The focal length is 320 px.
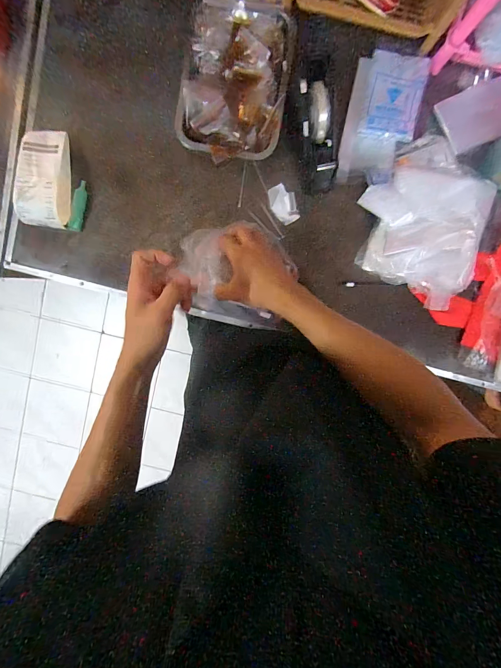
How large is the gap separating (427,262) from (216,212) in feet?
1.41

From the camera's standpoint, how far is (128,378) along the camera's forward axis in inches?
15.15

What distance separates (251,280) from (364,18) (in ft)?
1.79

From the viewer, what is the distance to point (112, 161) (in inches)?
25.07

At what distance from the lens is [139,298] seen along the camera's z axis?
374 millimetres

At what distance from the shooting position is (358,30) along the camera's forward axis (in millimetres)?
580

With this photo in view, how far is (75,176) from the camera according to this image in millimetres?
637

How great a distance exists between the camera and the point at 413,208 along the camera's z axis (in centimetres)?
60.2

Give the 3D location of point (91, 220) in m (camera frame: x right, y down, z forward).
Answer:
(-0.329, -0.236, 0.656)

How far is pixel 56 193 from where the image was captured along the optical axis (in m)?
0.63

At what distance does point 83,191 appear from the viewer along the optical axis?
64.6 cm

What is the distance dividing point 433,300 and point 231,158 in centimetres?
48.2

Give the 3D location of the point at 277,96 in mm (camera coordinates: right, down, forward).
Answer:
(49, -435, 580)

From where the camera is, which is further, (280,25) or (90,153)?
(90,153)

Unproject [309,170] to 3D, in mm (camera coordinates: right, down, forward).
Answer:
(118, -325, 629)

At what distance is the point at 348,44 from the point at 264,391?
0.66m

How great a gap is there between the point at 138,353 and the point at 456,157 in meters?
0.68

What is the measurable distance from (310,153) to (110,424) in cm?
58.8

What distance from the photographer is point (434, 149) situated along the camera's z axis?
60.2 cm

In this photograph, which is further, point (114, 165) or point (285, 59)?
point (114, 165)
